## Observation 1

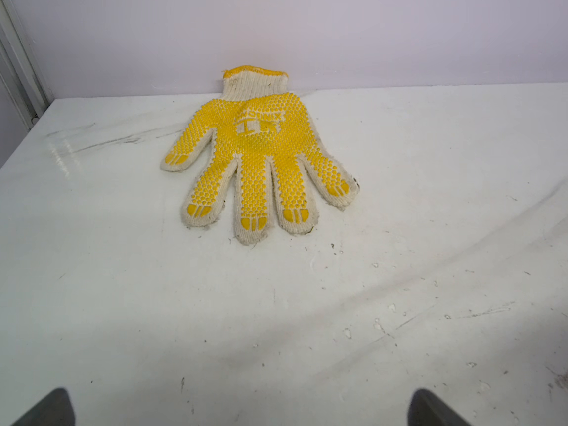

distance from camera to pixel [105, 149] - 31.5 centimeters
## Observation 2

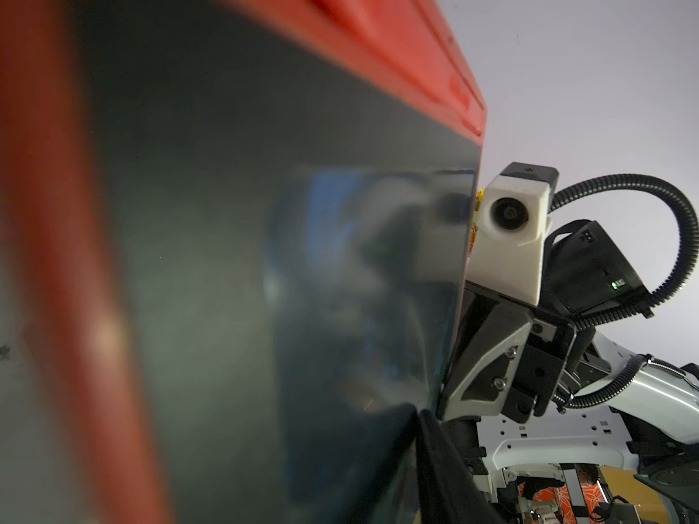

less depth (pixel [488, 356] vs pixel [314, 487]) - Pixel [314, 487]
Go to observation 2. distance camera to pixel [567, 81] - 56.1 centimeters
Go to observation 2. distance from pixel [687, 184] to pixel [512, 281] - 66.4 centimeters
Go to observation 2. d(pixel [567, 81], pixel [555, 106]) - 4.6 centimeters
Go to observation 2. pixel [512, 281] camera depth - 19.6 centimeters
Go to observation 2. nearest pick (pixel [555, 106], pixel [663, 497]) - Pixel [663, 497]
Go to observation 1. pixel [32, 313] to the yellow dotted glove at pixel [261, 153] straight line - 20.6 centimeters
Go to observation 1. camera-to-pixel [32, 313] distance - 19.5 centimeters
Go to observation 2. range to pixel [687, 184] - 53.0 centimeters
